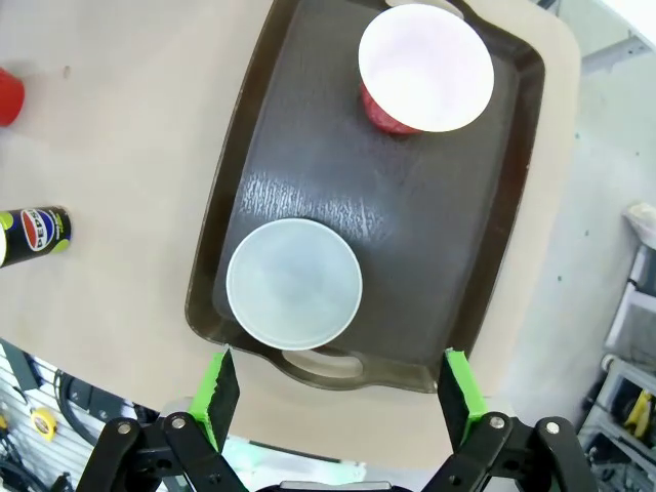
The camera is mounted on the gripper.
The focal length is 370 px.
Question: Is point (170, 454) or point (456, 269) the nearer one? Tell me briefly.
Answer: Point (170, 454) is in front.

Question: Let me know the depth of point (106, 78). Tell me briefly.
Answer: Approximately 31.8 cm.

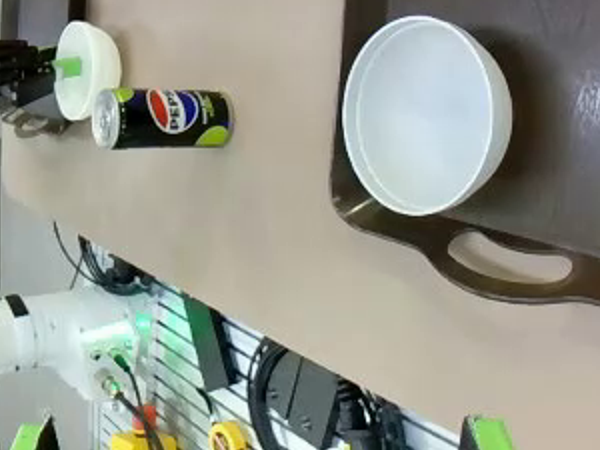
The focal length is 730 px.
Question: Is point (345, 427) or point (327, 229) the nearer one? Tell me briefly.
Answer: Point (327, 229) is in front.

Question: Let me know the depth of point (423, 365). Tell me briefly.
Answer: Approximately 49.1 cm.

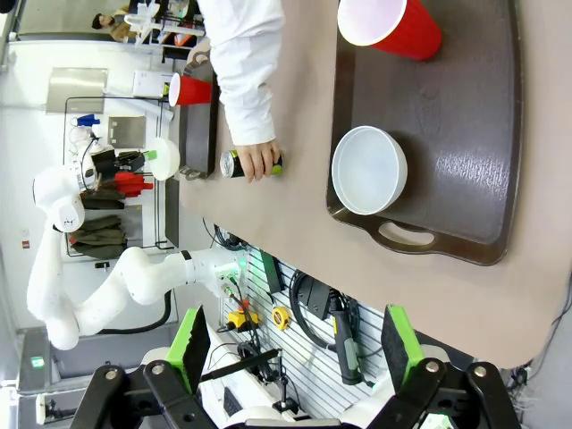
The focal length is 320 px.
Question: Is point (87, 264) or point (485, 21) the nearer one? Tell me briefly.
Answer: Point (485, 21) is in front.

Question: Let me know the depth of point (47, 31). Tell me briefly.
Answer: Approximately 257.3 cm.

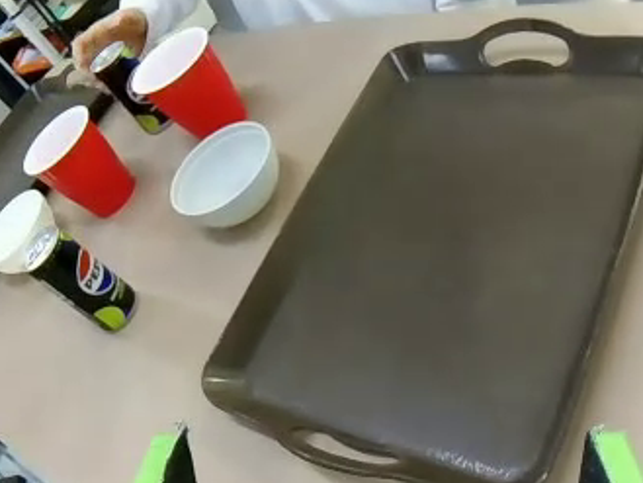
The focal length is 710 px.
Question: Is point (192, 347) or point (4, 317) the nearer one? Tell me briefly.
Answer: Point (192, 347) is in front.

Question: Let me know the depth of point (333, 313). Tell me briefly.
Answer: Approximately 54.7 cm.

